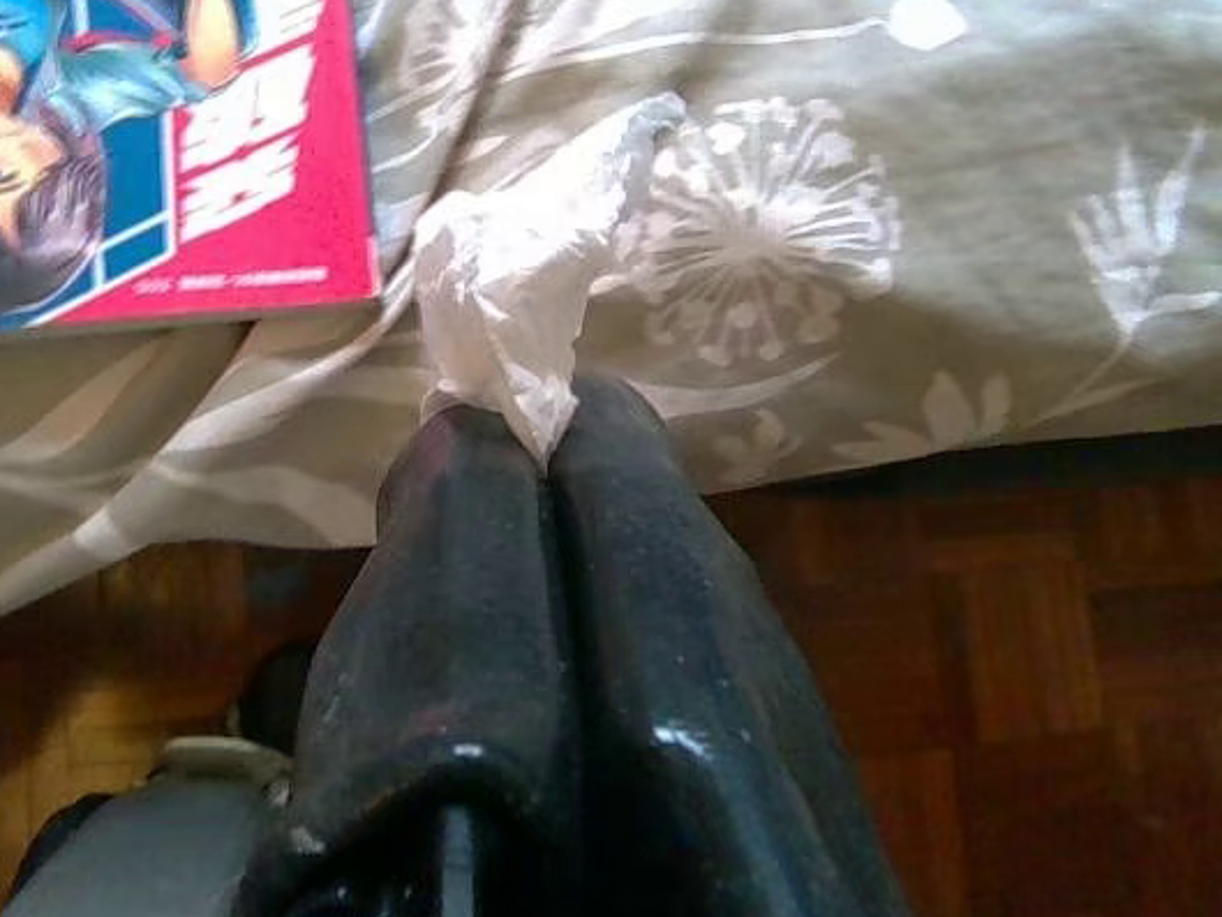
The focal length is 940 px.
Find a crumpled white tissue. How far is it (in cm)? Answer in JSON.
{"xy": [518, 287], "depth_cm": 8.6}
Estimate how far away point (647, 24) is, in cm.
26.2
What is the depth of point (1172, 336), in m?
0.29
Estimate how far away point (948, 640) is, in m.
0.78
